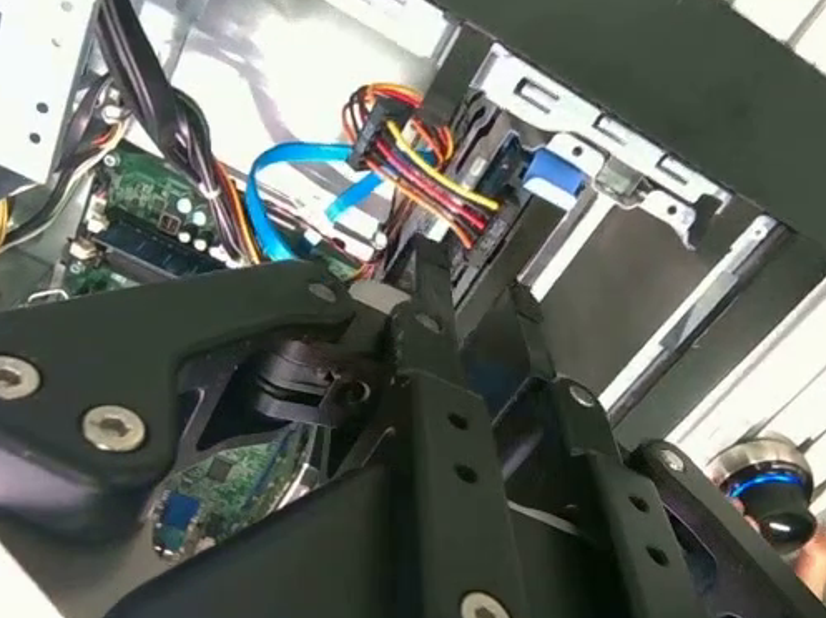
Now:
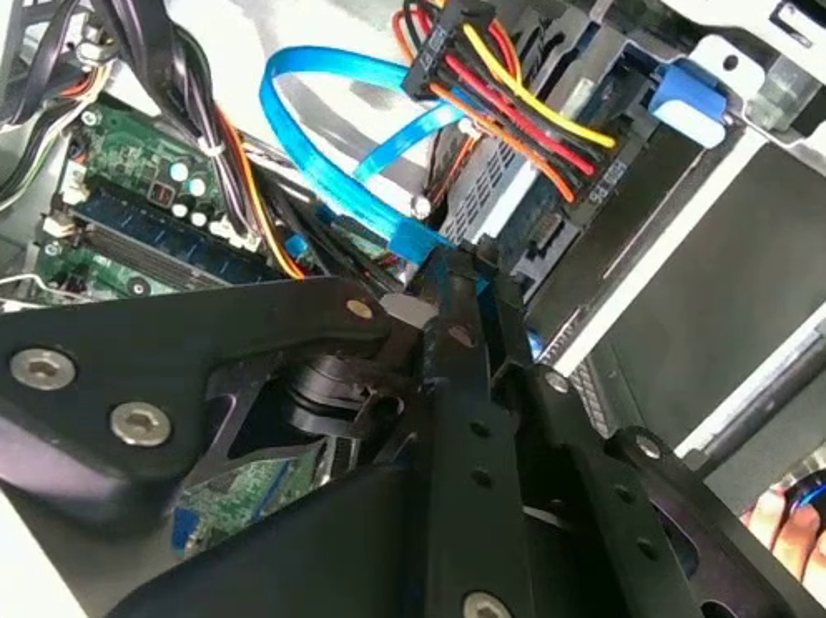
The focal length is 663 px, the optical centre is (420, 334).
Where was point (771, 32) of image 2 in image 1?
[596, 135]
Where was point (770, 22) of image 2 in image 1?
[594, 129]
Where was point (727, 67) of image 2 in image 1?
[575, 154]
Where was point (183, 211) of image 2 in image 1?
[187, 238]
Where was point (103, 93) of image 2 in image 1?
[122, 140]
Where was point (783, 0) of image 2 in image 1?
[601, 115]
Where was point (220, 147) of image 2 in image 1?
[216, 191]
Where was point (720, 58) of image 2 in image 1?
[570, 148]
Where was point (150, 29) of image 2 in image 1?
[161, 110]
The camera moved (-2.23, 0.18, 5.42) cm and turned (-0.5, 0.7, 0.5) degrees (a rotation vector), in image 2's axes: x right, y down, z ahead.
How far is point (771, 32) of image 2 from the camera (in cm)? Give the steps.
Match in image 1: (596, 135)
Lens distortion: small
With the camera's turn undone = (596, 135) rotated by (0.5, -0.7, -0.5) degrees = (586, 128)
Disparity in x = 586 - 771 = -185 px
Pixels from centre = 586 - 420 = 166 px
Depth = (focal length * move right - pixels from centre * move ahead) / disparity = (663 * (-2.23) - 166 * 5.42) / (-185) = (-1478.49 - 899.72) / (-185) = -2378.21 / (-185) = 12.9 cm
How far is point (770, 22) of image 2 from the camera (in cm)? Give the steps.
Match in image 1: (594, 129)
Lens distortion: small
With the camera's turn undone = (594, 129) rotated by (0.5, -0.7, -0.5) degrees = (584, 122)
Disparity in x = 584 - 770 = -186 px
Pixels from centre = 584 - 420 = 164 px
Depth = (focal length * move right - pixels from centre * move ahead) / disparity = (663 * (-2.23) - 164 * 5.42) / (-186) = (-1478.49 - 888.88) / (-186) = -2367.37 / (-186) = 12.7 cm
